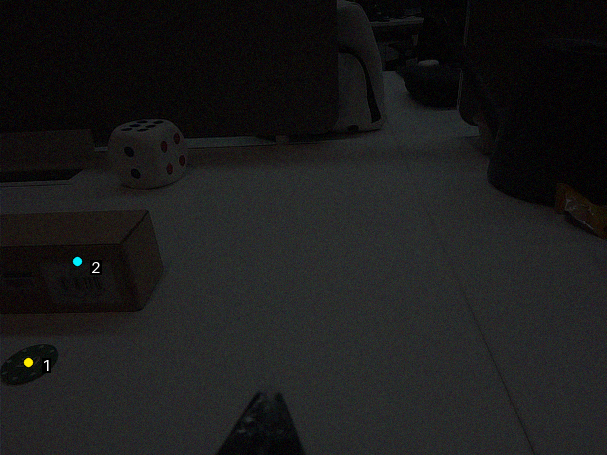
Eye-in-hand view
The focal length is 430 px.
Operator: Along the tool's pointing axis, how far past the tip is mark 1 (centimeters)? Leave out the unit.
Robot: 15.6
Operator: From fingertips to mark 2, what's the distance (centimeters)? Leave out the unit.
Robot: 31.3
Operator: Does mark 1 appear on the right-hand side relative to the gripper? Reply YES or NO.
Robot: NO
